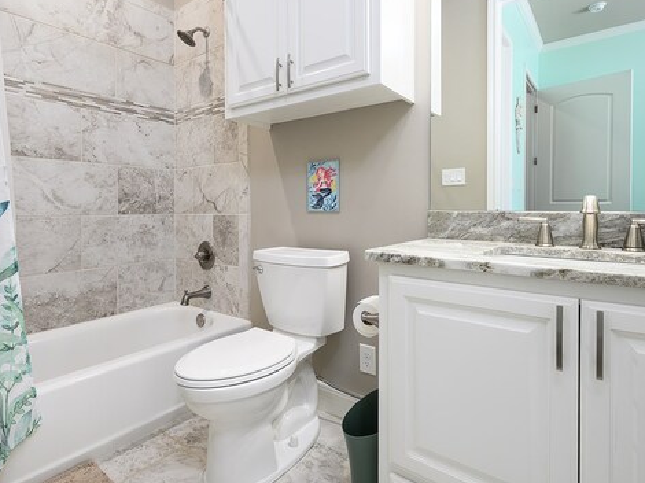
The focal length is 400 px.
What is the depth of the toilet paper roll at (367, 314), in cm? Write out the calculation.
Edge pixels: (369, 296), (369, 338)
True size: about 15.6 cm
Size in the image = 338 - 296 = 42 px
Distance = focal length * true size / size in the image = 400 * 15.6 / 42 = 148.6 cm
